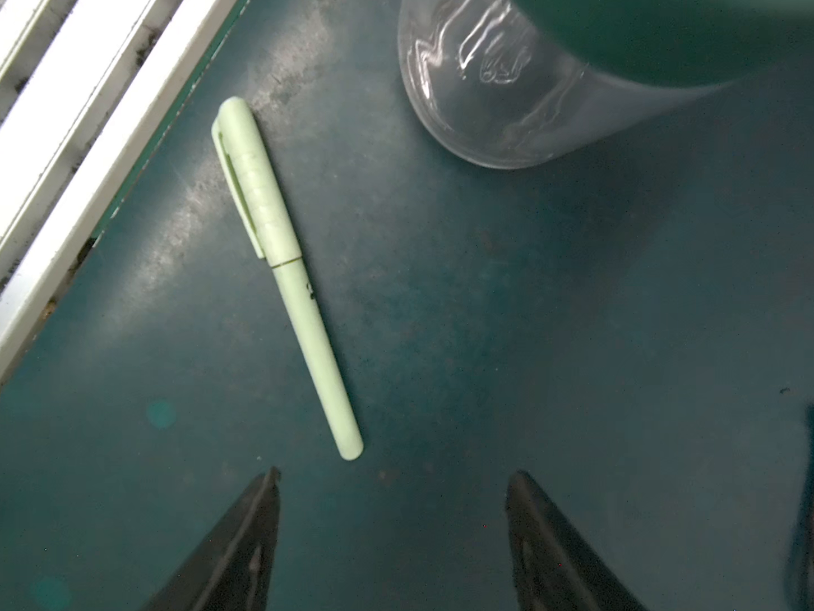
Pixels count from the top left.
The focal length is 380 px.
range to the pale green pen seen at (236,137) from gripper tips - 0.124 m
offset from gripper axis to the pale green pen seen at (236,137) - left: 0.056 m; up: 0.068 m
